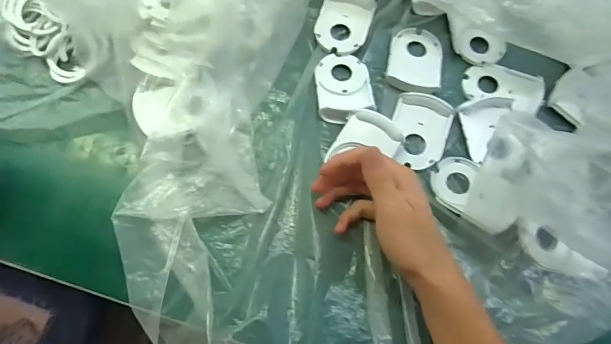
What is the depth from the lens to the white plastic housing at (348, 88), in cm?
42.2
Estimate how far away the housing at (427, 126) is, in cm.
41.0
